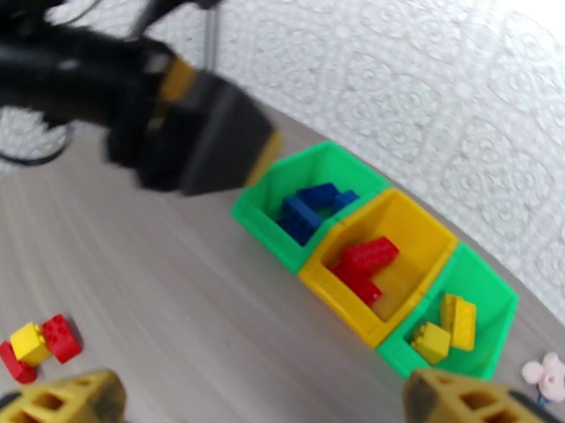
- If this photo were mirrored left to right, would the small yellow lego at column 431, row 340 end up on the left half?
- Yes
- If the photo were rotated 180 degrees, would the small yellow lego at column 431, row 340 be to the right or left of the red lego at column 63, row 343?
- Left
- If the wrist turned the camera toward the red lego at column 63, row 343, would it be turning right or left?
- Left
